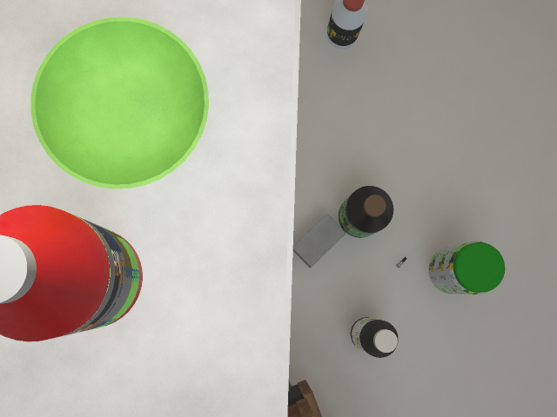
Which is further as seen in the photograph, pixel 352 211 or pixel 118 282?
pixel 352 211

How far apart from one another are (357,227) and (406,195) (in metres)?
0.149

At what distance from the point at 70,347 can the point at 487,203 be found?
0.797m

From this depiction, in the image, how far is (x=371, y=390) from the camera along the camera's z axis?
1071 mm

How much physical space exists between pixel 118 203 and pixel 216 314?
0.104 metres

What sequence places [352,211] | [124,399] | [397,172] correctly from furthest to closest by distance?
[397,172] > [352,211] > [124,399]

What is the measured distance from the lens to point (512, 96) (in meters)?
1.134

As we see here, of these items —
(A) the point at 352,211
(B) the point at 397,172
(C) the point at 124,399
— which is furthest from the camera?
(B) the point at 397,172

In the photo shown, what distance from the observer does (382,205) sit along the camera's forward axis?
96.4 centimetres

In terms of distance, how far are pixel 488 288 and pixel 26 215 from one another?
73.8cm

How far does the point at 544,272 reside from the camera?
110.2cm

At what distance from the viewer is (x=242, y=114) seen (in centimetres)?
50.5

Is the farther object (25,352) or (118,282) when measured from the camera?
(25,352)

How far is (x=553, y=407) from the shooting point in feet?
3.535

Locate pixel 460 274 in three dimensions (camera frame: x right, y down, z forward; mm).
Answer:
(249, 91, 953)

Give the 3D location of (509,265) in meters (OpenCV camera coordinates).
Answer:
(0.365, 0.090, 1.101)

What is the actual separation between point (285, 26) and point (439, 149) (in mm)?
658

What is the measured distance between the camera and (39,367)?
47.9cm

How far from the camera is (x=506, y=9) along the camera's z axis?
3.778 ft

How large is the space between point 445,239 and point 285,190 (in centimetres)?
65.9

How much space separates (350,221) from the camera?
100.5 centimetres

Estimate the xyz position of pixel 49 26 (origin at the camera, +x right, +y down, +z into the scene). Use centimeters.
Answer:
(-16.7, -13.3, 50.8)

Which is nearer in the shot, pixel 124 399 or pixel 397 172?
pixel 124 399
